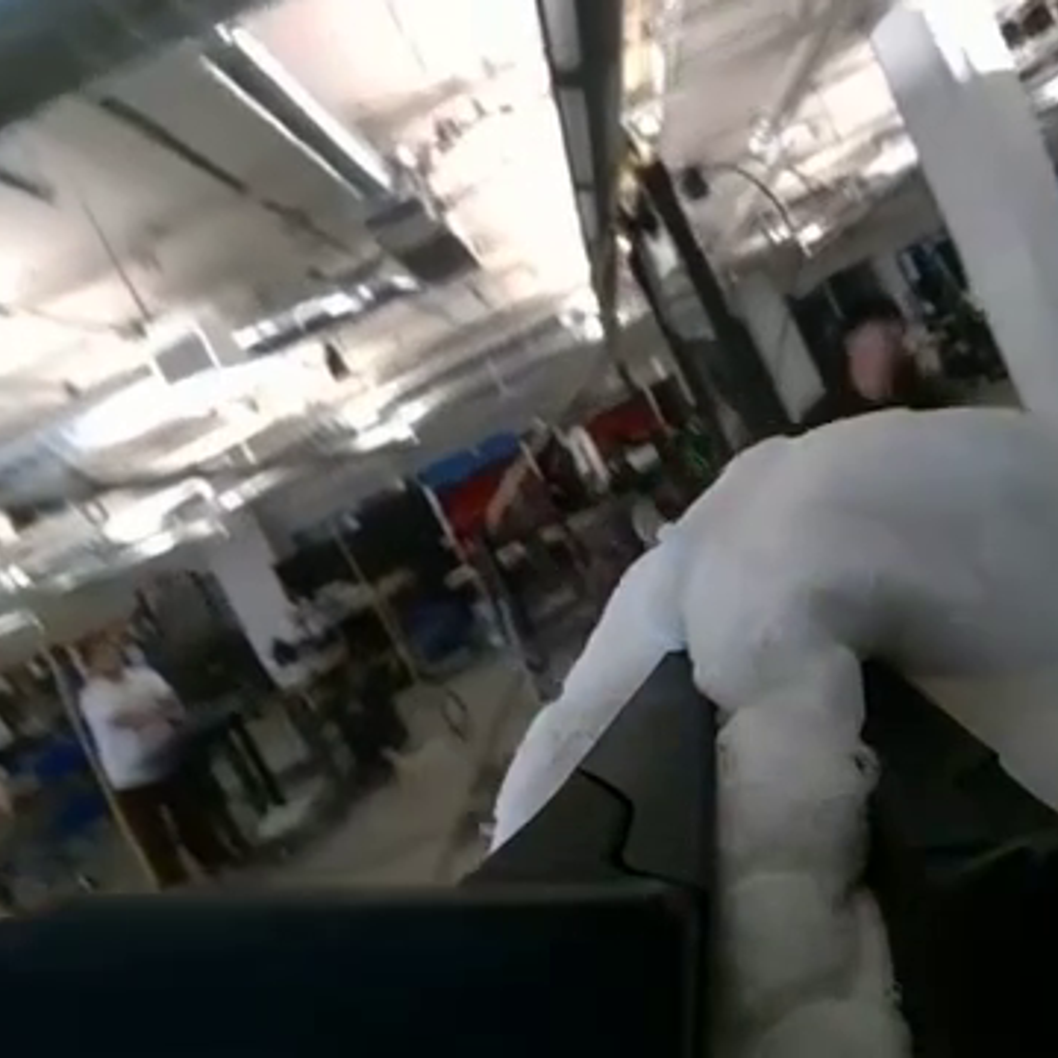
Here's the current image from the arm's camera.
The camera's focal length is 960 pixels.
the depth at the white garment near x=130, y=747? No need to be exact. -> Roughly 16 feet
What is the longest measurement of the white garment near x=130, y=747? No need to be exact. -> Roughly 2 feet
